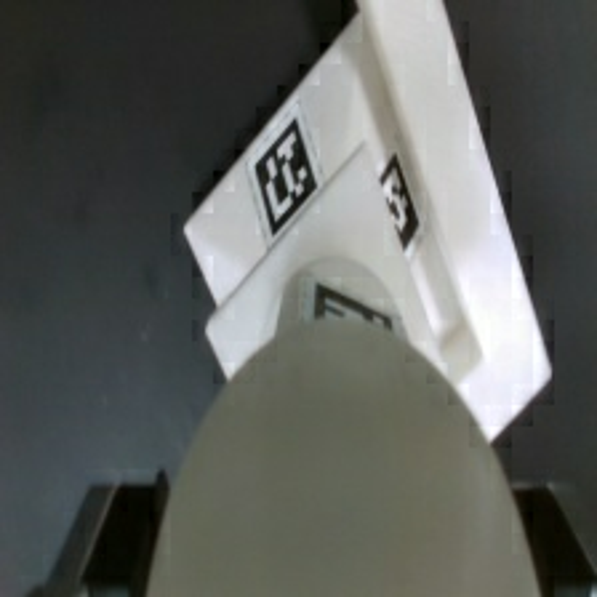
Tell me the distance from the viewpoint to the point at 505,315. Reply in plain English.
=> Seen from the camera, the point at 505,315 lies at a depth of 16.2 centimetres.
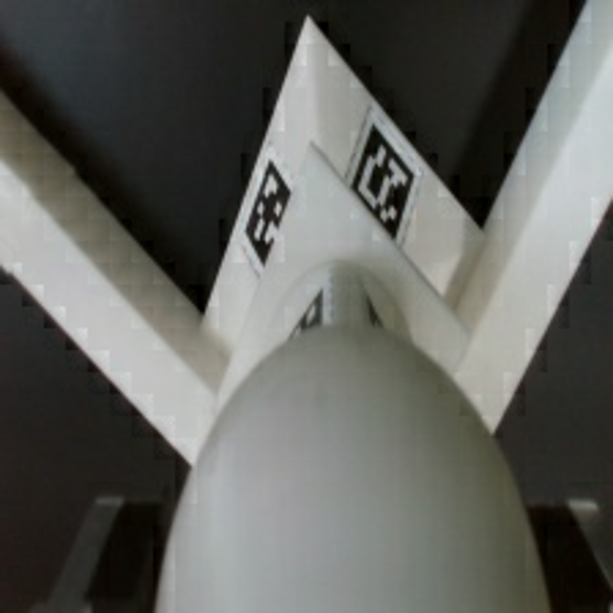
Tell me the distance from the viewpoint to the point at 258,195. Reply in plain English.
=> Seen from the camera, the point at 258,195 lies at a depth of 17.7 centimetres.
